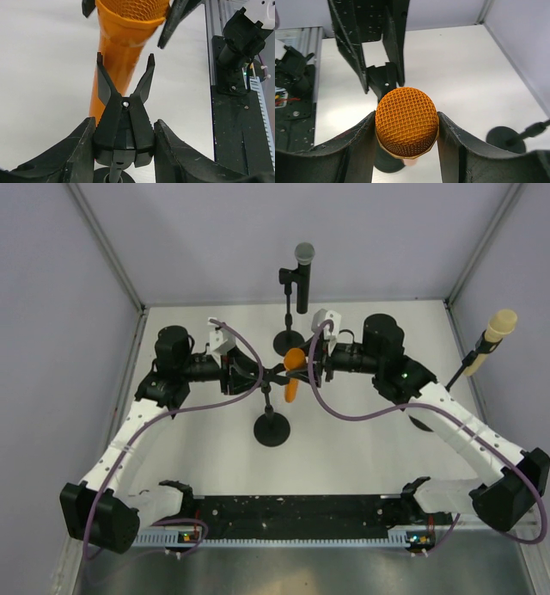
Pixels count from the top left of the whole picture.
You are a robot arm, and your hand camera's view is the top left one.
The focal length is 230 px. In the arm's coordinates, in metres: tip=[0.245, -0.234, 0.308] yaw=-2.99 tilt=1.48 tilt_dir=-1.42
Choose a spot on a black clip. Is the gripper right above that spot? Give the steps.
Black clip: pixel (124, 125)
Going straight down, the gripper lands at: (124, 125)
Error right in the picture ~ -0.001 m
Error up in the picture ~ -0.008 m
Picture right, in the arm's axes = (cos(yaw), sin(yaw)) = (cos(-2.99), sin(-2.99)) = (-0.989, -0.151)
Picture up, in the arm's axes = (-sin(yaw), cos(yaw)) = (0.151, -0.989)
Move = error right * picture right + error up * picture up = -0.001 * (-0.989, -0.151) + (-0.008) * (0.151, -0.989) = (0.000, 0.008) m
New position = tip + move = (0.245, -0.234) + (0.000, 0.008) = (0.245, -0.226) m
Distance to move = sqrt(0.000**2 + 0.008**2) = 0.008 m
Lined up (within 0.02 m)? 0.008 < 0.02, so yes
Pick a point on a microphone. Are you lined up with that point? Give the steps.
Microphone: pixel (120, 55)
Going straight down, the gripper lands at: (124, 125)
Error right in the picture ~ -0.004 m
Error up in the picture ~ 0.045 m
Picture right, in the arm's axes = (cos(yaw), sin(yaw)) = (cos(-2.99), sin(-2.99)) = (-0.989, -0.151)
Picture up, in the arm's axes = (-sin(yaw), cos(yaw)) = (0.151, -0.989)
Move = error right * picture right + error up * picture up = -0.004 * (-0.989, -0.151) + 0.045 * (0.151, -0.989) = (0.011, -0.044) m
New position = tip + move = (0.245, -0.234) + (0.011, -0.044) = (0.256, -0.278) m
Distance to move = sqrt(0.011**2 + (-0.044)**2) = 0.045 m
Lined up (within 0.02 m)? 0.045 >= 0.02, so no
